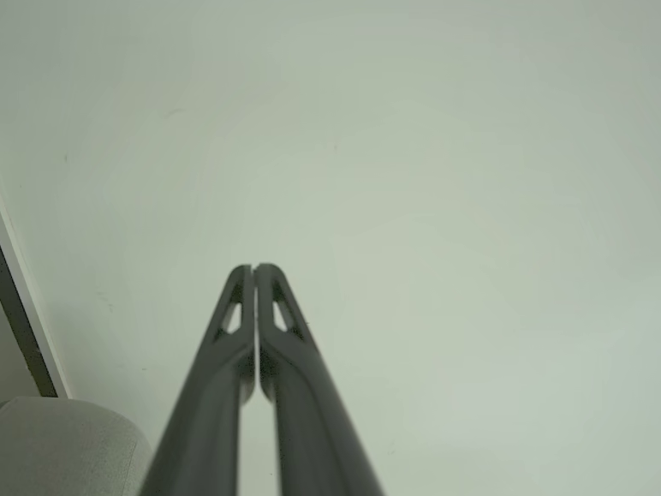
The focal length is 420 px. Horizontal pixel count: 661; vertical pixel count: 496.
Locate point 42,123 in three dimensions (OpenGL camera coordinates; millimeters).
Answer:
(-425, 187, -548)

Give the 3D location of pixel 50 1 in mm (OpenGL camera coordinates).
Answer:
(-357, 322, -468)

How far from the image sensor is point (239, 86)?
570 mm

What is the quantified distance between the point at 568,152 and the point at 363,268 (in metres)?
0.356

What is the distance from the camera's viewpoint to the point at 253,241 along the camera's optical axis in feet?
2.330

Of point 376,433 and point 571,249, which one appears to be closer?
point 571,249

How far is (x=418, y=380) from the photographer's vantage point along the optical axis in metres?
0.953

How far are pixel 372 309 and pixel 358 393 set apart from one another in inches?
9.55

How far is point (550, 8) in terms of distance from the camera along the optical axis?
0.586 metres

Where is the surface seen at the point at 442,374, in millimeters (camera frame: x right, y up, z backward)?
(232, -270, -948)

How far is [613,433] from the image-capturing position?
3.740ft

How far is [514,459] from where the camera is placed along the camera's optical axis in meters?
1.162

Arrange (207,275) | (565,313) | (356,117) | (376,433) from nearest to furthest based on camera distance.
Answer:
(356,117) < (207,275) < (565,313) < (376,433)

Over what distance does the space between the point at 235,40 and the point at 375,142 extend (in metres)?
0.249

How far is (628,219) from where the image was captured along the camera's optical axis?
78.4 centimetres

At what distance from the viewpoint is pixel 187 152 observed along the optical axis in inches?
23.96

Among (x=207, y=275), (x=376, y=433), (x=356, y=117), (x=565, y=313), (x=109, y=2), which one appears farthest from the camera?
(x=376, y=433)

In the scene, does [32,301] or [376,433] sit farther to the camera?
[376,433]

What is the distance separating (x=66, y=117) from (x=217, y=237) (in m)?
0.299

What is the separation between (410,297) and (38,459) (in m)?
0.664

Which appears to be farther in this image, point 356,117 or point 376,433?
point 376,433

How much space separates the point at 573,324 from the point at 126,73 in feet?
3.017

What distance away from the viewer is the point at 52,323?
74.9 centimetres
